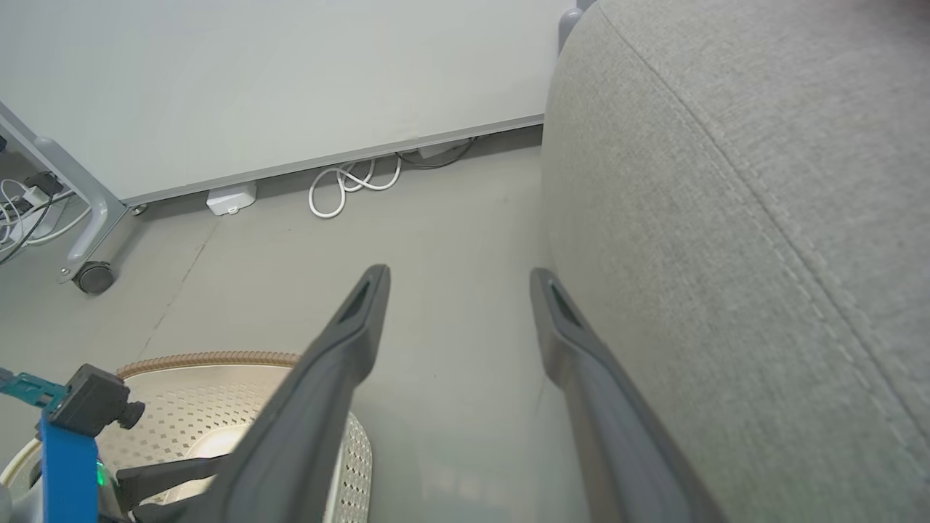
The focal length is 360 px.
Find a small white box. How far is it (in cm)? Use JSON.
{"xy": [231, 198], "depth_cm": 74.7}
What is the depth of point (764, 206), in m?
0.12
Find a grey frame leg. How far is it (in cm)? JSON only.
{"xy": [91, 232], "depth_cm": 66.8}
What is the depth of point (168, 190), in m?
0.72
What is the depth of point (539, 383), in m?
0.43
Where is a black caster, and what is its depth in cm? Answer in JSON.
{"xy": [93, 277], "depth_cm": 64.9}
